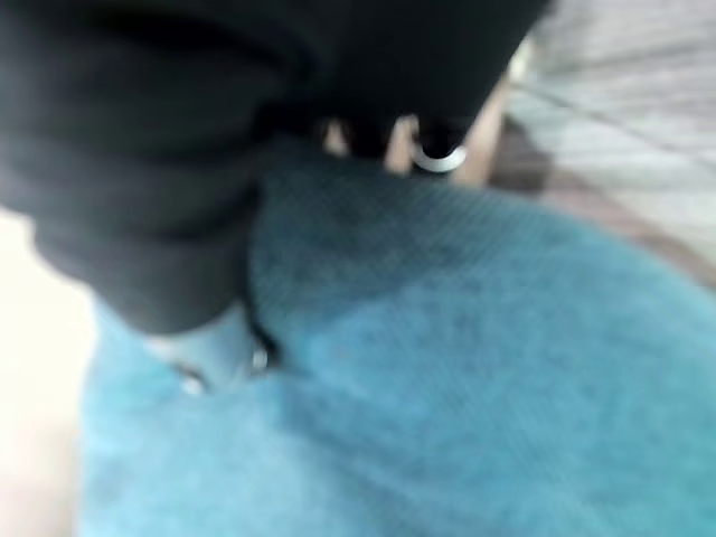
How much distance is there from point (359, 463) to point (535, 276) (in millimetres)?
82

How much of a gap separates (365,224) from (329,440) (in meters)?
0.073

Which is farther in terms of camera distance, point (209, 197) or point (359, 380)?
point (359, 380)

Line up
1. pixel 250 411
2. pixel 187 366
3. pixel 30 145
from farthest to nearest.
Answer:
pixel 250 411
pixel 187 366
pixel 30 145

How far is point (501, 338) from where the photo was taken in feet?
0.358

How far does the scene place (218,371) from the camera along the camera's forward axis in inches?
4.63

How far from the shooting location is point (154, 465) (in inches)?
5.49

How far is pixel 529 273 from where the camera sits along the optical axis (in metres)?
0.105

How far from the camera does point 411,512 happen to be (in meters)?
0.116

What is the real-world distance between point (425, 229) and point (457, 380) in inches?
1.88

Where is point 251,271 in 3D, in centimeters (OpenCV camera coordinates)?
(-2.5, -0.4, 9.8)

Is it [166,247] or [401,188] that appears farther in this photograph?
[401,188]

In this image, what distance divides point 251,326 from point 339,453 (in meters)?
0.052

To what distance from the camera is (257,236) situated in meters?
0.111

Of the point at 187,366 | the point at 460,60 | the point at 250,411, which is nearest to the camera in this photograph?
the point at 460,60

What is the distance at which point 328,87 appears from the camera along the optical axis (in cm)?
7.7

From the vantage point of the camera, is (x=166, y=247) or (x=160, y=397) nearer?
(x=166, y=247)

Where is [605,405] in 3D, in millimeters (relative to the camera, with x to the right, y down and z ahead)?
(83, 38, 112)

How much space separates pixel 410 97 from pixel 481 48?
1.7 centimetres

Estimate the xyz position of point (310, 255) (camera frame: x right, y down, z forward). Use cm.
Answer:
(-0.9, -0.9, 10.9)

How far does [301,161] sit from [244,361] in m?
0.069

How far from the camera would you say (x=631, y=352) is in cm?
10.9

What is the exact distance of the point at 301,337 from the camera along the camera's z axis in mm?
116
